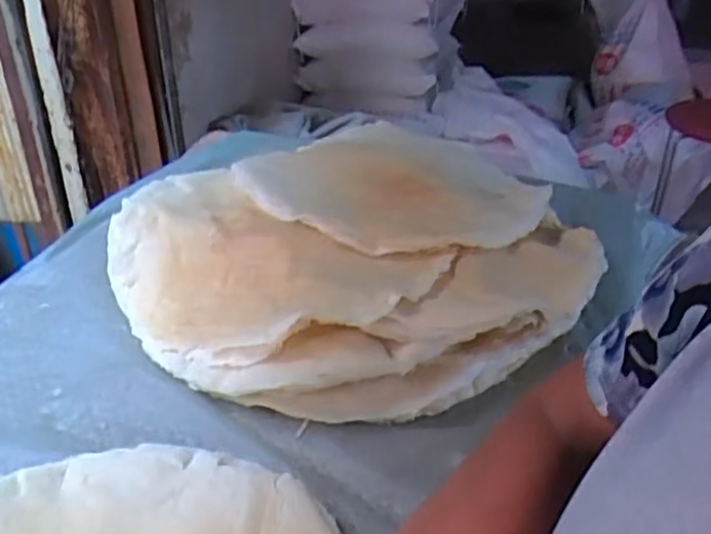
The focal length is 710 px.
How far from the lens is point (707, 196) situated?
2234 mm

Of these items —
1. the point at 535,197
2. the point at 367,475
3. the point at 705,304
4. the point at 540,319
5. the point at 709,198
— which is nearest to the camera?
the point at 705,304

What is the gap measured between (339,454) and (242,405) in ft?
0.329

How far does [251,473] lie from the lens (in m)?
0.550

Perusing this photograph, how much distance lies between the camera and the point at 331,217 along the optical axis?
0.711 meters

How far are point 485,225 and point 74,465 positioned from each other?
450 millimetres

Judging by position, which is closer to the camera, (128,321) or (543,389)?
(543,389)

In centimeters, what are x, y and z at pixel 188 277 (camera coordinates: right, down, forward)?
(-16.5, 1.1, 69.6)

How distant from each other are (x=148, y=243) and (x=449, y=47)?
7.576 feet

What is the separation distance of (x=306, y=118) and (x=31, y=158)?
75.6cm

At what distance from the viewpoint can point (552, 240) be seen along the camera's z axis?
77.2 cm

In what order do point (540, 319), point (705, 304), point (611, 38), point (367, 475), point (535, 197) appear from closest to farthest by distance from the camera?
point (705, 304) → point (367, 475) → point (540, 319) → point (535, 197) → point (611, 38)

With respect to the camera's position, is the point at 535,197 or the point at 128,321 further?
the point at 535,197

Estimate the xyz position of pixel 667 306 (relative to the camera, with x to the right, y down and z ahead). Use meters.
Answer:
(0.144, 0.018, 0.326)

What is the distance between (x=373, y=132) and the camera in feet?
3.118

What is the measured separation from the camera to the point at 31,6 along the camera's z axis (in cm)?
123.8

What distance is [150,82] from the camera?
1528 millimetres

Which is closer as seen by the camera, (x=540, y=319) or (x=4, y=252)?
(x=540, y=319)

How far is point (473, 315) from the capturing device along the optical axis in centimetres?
61.5

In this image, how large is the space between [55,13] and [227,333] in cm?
97.5

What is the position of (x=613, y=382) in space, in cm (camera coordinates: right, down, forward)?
(12.8, 5.7, 35.0)

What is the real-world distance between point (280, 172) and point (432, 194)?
0.176m

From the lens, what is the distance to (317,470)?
1.910ft
